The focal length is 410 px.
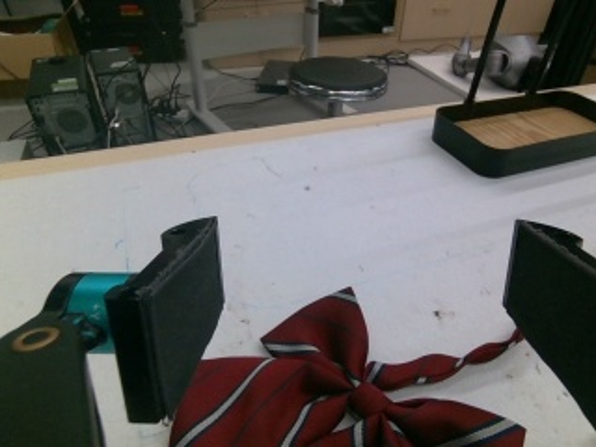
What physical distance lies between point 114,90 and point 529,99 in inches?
56.23

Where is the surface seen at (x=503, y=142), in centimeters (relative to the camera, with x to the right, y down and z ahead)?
(21.0, -8.3, 39.8)

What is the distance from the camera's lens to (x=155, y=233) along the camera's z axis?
30.0 centimetres

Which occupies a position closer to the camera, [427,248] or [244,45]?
[427,248]

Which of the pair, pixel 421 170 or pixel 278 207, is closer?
pixel 278 207

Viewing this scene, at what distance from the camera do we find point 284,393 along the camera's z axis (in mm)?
191

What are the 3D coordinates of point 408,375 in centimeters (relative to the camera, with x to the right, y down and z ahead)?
(5.8, 7.9, 20.7)

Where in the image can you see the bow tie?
[349, 386]

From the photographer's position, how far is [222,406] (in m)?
0.19

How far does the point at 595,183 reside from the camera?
0.36m

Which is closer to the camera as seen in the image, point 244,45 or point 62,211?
point 62,211

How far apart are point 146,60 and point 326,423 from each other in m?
2.75

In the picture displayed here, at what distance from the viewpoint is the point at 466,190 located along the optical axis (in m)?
0.35

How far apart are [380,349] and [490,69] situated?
2512 millimetres

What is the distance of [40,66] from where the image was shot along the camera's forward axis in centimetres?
143.5

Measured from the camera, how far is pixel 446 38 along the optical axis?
115.58 inches

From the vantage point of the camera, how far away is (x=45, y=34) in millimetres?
1969

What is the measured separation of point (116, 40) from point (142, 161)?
2.46 m
